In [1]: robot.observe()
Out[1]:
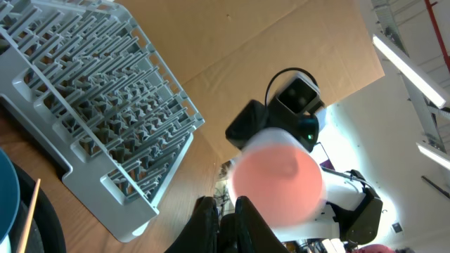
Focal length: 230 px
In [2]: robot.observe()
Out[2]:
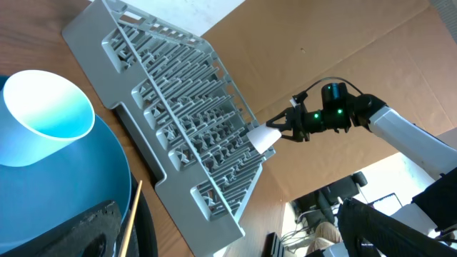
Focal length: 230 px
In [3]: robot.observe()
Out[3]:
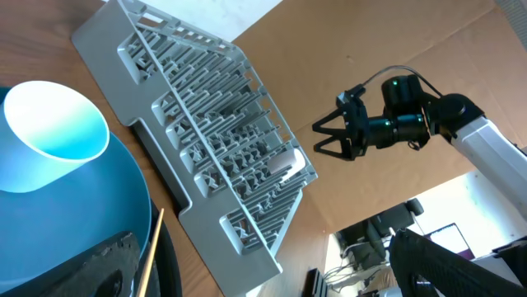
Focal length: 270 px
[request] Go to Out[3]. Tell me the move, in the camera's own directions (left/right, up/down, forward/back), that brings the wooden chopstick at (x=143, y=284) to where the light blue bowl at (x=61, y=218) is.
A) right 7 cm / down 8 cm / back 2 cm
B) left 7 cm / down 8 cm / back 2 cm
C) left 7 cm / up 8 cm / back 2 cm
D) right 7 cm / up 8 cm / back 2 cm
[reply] C
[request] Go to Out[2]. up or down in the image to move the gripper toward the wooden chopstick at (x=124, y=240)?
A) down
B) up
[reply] A
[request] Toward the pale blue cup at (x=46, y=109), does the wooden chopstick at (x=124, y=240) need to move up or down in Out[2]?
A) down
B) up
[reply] B
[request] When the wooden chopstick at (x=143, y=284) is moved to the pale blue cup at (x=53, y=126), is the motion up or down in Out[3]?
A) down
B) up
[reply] B
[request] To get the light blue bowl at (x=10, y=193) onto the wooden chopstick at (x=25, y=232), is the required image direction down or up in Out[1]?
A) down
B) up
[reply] A
